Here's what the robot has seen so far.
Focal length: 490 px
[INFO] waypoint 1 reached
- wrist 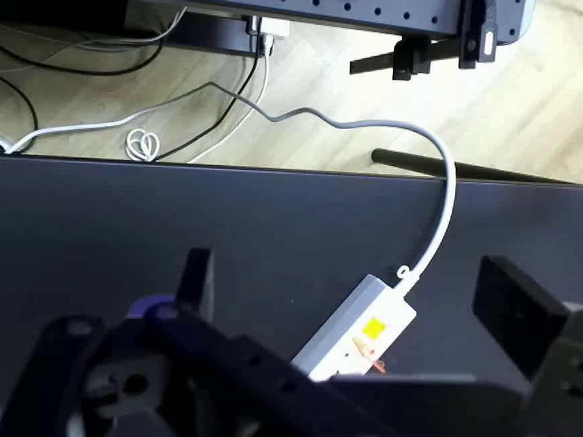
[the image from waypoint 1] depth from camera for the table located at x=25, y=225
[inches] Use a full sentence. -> The range from the camera to the table located at x=25, y=225 is 15.5 in.
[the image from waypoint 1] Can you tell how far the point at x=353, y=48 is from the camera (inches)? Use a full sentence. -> The camera is separated from the point at x=353, y=48 by 53.1 in.
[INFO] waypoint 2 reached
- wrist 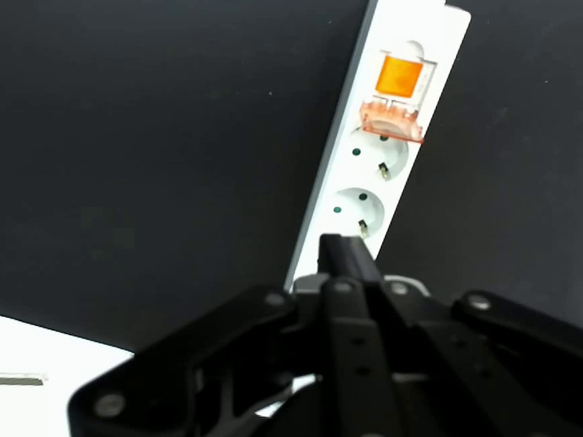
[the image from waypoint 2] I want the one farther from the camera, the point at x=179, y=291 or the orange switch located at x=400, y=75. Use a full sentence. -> Comparing the orange switch located at x=400, y=75 and the point at x=179, y=291, the more distant object is the point at x=179, y=291.
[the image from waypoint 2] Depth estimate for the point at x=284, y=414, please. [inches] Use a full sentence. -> The picture puts the point at x=284, y=414 at a depth of 3.4 in.
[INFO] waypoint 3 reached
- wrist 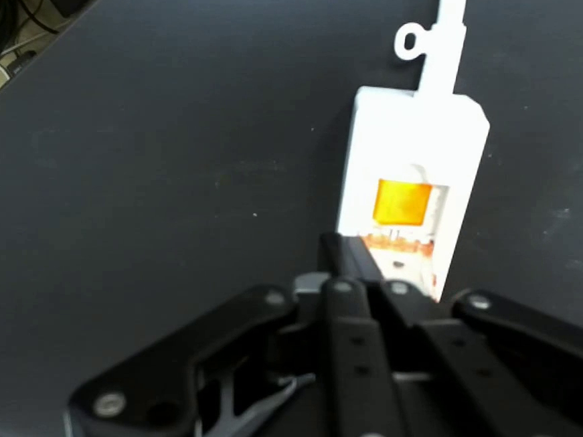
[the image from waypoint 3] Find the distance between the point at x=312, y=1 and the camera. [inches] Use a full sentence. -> The distance between the camera and the point at x=312, y=1 comes out to 8.3 in.
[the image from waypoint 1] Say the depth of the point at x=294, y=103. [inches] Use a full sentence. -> In camera coordinates, the point at x=294, y=103 has a depth of 52.3 in.
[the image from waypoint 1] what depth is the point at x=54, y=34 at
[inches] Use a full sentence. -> The point at x=54, y=34 is at a depth of 41.1 in.
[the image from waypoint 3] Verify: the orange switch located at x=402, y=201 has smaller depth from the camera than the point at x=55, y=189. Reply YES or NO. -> YES.
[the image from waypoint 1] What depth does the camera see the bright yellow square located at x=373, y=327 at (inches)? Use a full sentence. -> The picture puts the bright yellow square located at x=373, y=327 at a depth of 19.2 in.
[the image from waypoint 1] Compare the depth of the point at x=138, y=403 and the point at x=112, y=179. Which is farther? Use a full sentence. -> Given the point at x=138, y=403 and the point at x=112, y=179, the farther one from the lens is the point at x=112, y=179.
